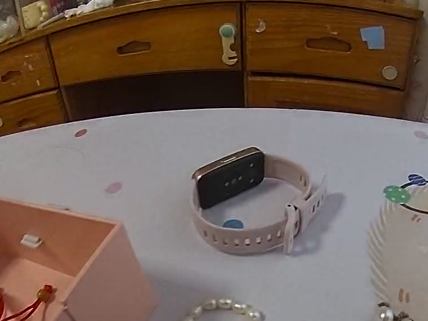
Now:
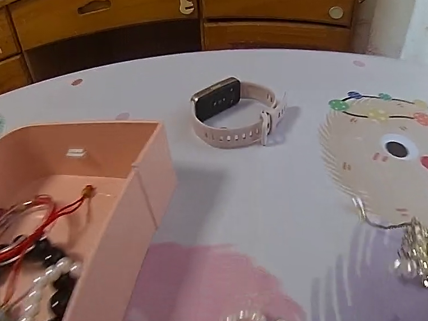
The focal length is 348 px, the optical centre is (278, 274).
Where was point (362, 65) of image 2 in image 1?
[425, 137]
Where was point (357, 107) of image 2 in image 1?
[420, 198]
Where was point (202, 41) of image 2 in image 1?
[245, 96]
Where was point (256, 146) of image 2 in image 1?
[276, 255]
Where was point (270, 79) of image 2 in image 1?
[307, 154]
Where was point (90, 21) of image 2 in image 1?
[128, 63]
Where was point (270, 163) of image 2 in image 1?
[293, 285]
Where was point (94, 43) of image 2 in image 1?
[132, 87]
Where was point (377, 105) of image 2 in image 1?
out of view
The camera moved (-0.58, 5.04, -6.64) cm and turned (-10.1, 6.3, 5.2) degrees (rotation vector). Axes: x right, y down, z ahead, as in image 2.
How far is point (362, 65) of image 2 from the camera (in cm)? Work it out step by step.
Match in image 1: (425, 137)
Lens distortion: too large to triangulate
Depth by eye ≈ 30.3 cm
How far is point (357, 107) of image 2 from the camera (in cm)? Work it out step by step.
Match in image 1: (420, 198)
Lens distortion: too large to triangulate
Depth by eye ≈ 26.1 cm
